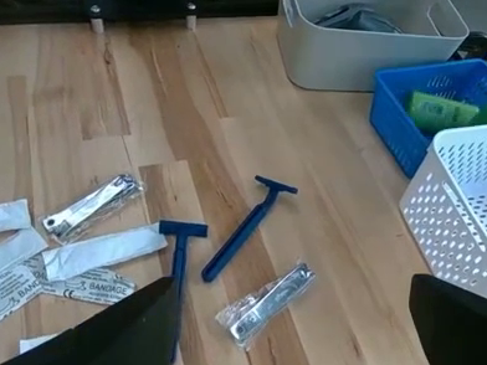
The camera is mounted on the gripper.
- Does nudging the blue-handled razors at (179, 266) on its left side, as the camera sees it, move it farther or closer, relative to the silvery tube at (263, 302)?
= closer
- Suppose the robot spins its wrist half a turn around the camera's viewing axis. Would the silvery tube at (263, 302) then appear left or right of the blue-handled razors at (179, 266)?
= left
